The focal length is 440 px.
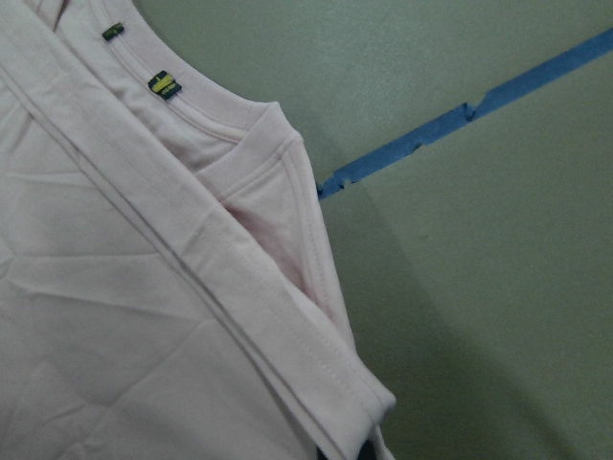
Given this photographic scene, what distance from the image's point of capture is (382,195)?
205mm

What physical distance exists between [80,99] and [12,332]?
0.12 metres

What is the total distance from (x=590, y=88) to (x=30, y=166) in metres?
0.28

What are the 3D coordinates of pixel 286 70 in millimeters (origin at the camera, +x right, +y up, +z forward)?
(-11, 82, 229)

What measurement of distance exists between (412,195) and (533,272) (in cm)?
6.0

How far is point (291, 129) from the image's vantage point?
21.7cm

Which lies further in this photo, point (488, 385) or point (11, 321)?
point (11, 321)

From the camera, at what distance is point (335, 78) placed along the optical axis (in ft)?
0.73

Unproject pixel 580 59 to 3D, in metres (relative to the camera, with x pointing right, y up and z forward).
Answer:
(0.127, 0.079, 0.206)

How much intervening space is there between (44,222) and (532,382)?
239 millimetres

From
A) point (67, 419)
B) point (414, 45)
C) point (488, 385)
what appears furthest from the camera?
point (414, 45)

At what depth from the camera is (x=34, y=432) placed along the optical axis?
202 mm

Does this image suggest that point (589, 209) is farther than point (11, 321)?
No

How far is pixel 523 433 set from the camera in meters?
0.17

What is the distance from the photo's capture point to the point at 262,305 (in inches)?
7.67

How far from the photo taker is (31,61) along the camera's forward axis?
25.5 centimetres

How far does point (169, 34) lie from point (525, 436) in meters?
0.26

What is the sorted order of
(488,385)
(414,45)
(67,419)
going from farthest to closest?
(414,45) → (67,419) → (488,385)

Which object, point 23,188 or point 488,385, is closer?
point 488,385

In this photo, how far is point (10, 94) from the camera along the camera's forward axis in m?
0.25

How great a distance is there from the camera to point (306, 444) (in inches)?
7.21

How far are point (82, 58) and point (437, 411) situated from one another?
0.843ft

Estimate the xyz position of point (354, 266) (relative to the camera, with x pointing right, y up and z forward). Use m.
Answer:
(0.021, -0.017, 0.199)
